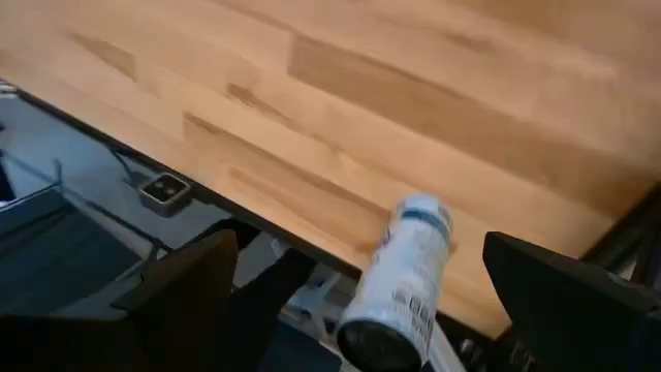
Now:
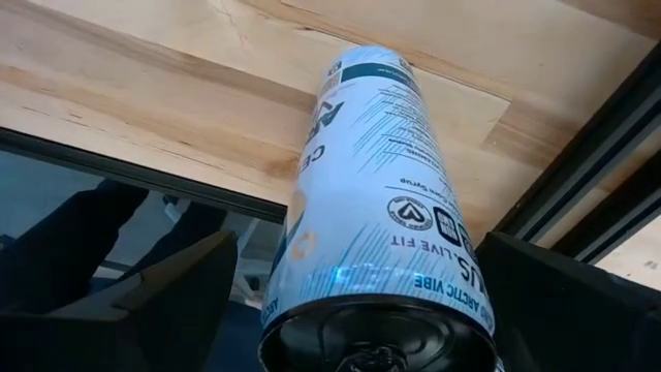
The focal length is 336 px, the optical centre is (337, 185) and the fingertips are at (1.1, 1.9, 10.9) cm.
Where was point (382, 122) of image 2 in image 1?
[410, 248]
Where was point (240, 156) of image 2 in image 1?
[343, 237]
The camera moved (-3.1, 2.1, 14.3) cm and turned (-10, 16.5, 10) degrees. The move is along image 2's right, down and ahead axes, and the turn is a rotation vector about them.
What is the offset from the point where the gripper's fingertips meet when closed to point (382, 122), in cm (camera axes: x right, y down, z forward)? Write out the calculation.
Same point in image 1: (410, 248)
Lens distortion: small
Without the rotation = (410, 248) rotated by (10, -16.5, -10) degrees = (316, 183)
Shift in x = 316 - 382 = -66 px
Pixels from centre = 316 - 337 = -21 px
Depth = (focal length · move right - pixels from centre · move ahead) / shift = (336 · (-3.1) - (-21) · 14.3) / (-66) = (-1041.6 - (-300.3)) / (-66) = -741.3 / (-66) = 11.2 cm
Right of the camera = (x - centre x) · depth / focal length = (382 - 337) · 11.2 / 336 = 1.5 cm
Down from the camera = (y - centre y) · depth / focal length = (122 - 185) · 11.2 / 336 = -2.1 cm
From the fingertips = (right, down, depth) - fingertips = (1.5, -2.1, 11.2) - (1.1, 1.9, 10.9) = (0.4, -4.0, 0.3) cm
Between the fingers? no
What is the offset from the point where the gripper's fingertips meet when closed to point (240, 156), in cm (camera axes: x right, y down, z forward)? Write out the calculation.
Same point in image 1: (343, 237)
Lens distortion: small
Without the rotation = (343, 237) rotated by (10, -16.5, -10) degrees = (249, 185)
Shift in y = 185 - 156 = 29 px
Pixels from centre = 185 - 185 = 0 px
Depth = (focal length · move down - pixels from centre · move ahead) / shift = (336 · 2.1 - 0 · 14.3) / 29 = (705.6 - 0) / 29 = 705.6 / 29 = 24.3 cm
Right of the camera = (x - centre x) · depth / focal length = (240 - 337) · 24.3 / 336 = -7.0 cm
Down from the camera = (y - centre y) · depth / focal length = (156 - 185) · 24.3 / 336 = -2.1 cm
From the fingertips = (right, down, depth) - fingertips = (-7.0, -2.1, 24.3) - (1.1, 1.9, 10.9) = (-8.1, -4.0, 13.4) cm
Between the fingers? no
